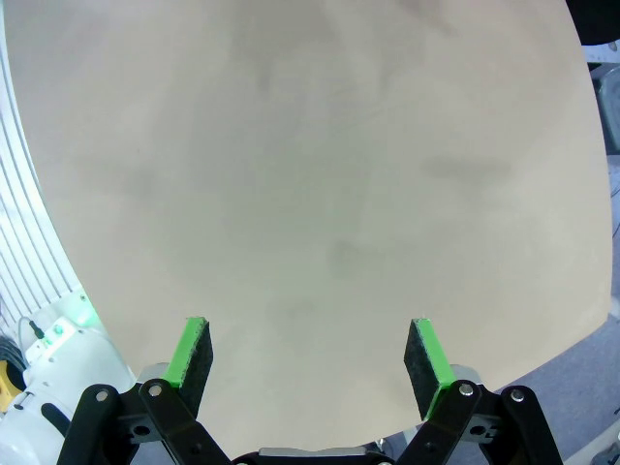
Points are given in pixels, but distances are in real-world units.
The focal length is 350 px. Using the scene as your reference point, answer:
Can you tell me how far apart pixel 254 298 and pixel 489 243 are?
0.24m

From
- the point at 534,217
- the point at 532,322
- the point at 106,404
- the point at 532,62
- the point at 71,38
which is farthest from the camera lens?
the point at 532,322

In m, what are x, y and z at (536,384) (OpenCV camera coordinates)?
(1.207, 0.765, 1.498)

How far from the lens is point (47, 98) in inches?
9.88

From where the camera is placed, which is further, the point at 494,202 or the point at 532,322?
the point at 532,322

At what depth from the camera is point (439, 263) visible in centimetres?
32.3

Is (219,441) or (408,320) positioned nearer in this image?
(408,320)

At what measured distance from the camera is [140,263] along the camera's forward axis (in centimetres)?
30.3

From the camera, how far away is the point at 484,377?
37.2cm

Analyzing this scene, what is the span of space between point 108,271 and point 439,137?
336mm

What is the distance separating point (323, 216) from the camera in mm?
303

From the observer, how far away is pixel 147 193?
28.6 cm

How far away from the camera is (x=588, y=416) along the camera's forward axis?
1.67 m

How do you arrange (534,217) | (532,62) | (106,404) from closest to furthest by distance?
1. (106,404)
2. (532,62)
3. (534,217)

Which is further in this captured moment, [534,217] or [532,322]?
[532,322]

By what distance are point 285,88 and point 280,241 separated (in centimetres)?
13.2

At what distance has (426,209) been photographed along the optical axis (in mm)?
307

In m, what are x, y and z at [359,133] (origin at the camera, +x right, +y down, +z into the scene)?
(0.041, -0.092, 0.285)

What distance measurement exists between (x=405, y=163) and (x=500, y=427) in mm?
247

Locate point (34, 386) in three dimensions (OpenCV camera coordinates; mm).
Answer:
(-360, 188, 323)

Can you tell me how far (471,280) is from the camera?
33.2 cm

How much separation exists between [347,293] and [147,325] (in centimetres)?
20.3

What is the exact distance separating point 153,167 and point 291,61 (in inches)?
5.84
